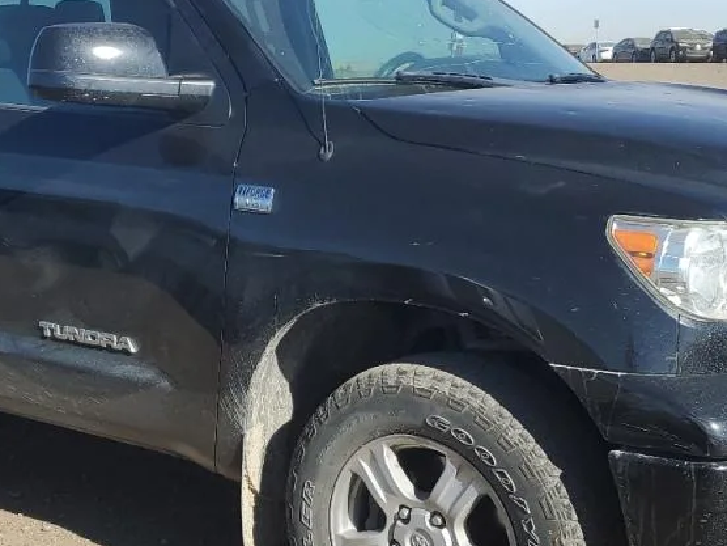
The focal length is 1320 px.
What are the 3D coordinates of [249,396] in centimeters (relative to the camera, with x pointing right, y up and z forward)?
(-30, -32, 345)

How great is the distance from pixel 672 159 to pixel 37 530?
8.29 ft

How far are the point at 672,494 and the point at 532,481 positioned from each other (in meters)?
0.31

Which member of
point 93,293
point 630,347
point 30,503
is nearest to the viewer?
point 630,347

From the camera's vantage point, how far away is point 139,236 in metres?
3.56

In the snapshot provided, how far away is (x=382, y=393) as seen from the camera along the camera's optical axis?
10.5 ft

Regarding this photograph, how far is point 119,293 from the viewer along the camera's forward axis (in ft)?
11.9

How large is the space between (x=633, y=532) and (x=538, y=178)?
2.66ft

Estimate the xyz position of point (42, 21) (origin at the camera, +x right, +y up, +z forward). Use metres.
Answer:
(-1.00, 0.78, 4.05)

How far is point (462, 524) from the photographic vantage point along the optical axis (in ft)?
10.4

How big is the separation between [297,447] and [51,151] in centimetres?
114

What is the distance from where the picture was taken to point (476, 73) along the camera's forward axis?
4.00 metres

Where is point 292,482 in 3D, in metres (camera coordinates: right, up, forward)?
(-0.19, -0.54, 3.40)

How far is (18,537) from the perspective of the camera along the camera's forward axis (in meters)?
4.33

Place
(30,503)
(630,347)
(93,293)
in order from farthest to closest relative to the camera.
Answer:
(30,503) > (93,293) > (630,347)

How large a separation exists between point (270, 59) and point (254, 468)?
43.0 inches

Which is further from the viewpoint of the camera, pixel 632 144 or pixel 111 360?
pixel 111 360

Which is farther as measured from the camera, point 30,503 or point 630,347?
point 30,503

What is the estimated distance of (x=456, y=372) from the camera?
10.4ft

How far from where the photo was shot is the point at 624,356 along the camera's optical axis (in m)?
2.88

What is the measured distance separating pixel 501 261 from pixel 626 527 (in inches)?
25.3

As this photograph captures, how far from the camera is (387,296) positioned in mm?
3185

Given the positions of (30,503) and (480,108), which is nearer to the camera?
(480,108)
